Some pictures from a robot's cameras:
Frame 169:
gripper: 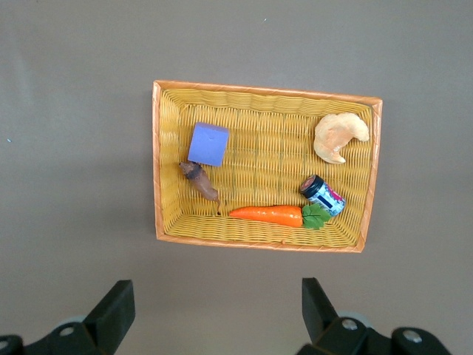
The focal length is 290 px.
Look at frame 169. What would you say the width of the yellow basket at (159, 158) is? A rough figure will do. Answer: 40 cm
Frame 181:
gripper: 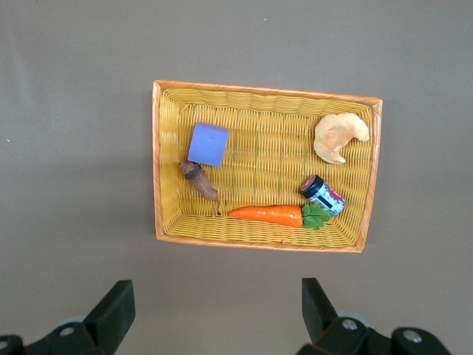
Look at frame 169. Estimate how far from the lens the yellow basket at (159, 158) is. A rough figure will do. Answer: 49 cm
